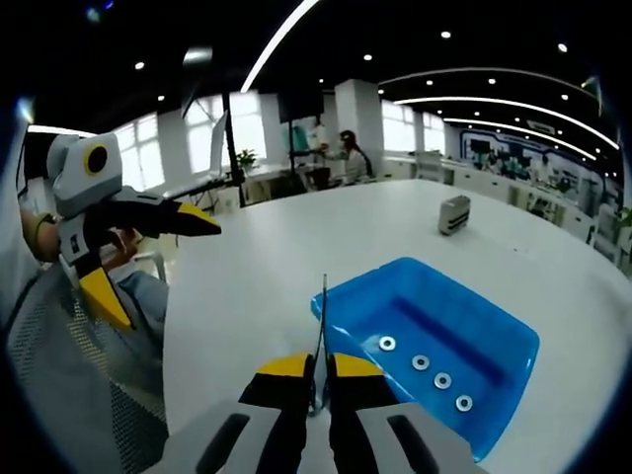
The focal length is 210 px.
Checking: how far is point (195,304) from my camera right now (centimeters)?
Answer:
Approximately 23.7 cm.
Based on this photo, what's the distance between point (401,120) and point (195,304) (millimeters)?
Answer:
Looks like 5990 mm.
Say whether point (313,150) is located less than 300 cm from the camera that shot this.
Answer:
yes
